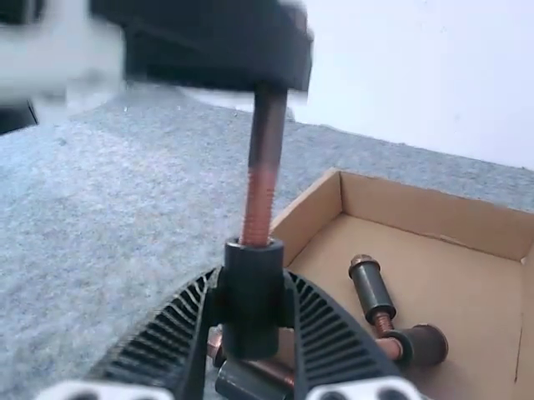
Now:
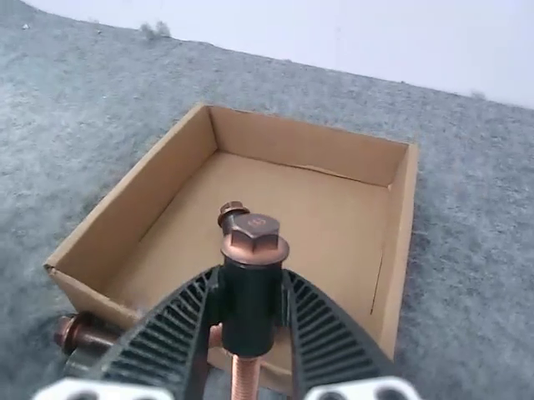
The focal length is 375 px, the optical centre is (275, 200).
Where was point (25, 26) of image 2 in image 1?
[175, 107]
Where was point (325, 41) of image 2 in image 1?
[442, 127]
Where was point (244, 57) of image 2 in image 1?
[360, 138]
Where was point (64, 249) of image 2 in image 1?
hidden
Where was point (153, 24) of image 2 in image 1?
hidden
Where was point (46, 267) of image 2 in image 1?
hidden
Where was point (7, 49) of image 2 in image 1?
[163, 124]
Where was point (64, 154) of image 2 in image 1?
[208, 205]
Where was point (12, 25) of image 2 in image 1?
[165, 106]
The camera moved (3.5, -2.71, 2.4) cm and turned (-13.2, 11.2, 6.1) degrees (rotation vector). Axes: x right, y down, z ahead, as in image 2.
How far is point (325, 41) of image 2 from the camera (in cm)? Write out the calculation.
Same point in image 1: (442, 127)
Lens distortion: small
Corrected for the turn = (442, 127) rotated by (13.2, -11.2, -6.1) degrees = (356, 25)
Parallax in x = 356 − 325 = 31 px
Pixels from centre = 356 − 275 = 81 px
Depth = (focal length × move right − pixels from centre × move ahead) ÷ parallax = (375 × 3.5 − 81 × 2.4) ÷ 31 = (1312.5 − 194.4) ÷ 31 = 1118.1 ÷ 31 = 36.1 cm
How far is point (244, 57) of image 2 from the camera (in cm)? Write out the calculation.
Same point in image 1: (360, 138)
Lens distortion: small
Corrected for the turn = (360, 138) rotated by (13.2, -11.2, -6.1) degrees = (276, 41)
Parallax in x = 276 − 244 = 32 px
Pixels from centre = 276 − 275 = 1 px
Depth = (focal length × move right − pixels from centre × move ahead) ÷ parallax = (375 × 3.5 − 1 × 2.4) ÷ 32 = (1312.5 − 2.4) ÷ 32 = 1310.1 ÷ 32 = 40.9 cm
